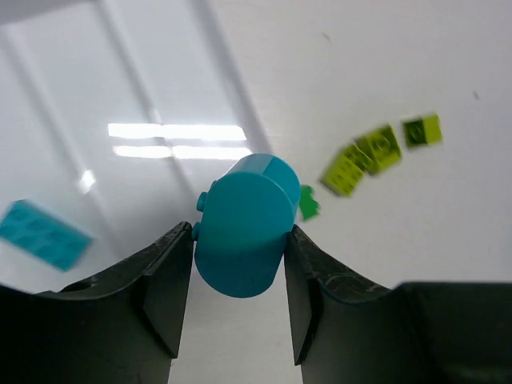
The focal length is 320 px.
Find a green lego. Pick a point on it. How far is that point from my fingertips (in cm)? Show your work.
Where the fingertips would meet: pixel (238, 230), depth: about 14.9 cm
Green lego: pixel (379, 144), depth: about 33.0 cm
Forward = object depth - fingertip depth = 33.0 - 14.9 = 18.1 cm
Right of the fingertips: about 14.2 cm
Down from the fingertips: about -7.0 cm
Distance = sqrt(forward^2 + right^2 + down^2) = sqrt(18.1^2 + 14.2^2 + (-7.0)^2) = 24.0 cm
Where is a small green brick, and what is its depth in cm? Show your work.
Position in the image: (342, 176)
Edge pixels: (332, 191), (353, 162)
Span in the image = sqrt((353 - 332)^2 + (191 - 162)^2) = 36 px
Physical span: about 3.5 cm
Depth = focal length * physical span / span in the image = 320 * 3.5 / 36 = 31.1 cm
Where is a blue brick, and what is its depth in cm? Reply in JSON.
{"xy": [27, 227], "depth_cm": 24.6}
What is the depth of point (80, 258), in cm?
27.7
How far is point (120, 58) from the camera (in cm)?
27.4
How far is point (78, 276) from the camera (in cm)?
27.8
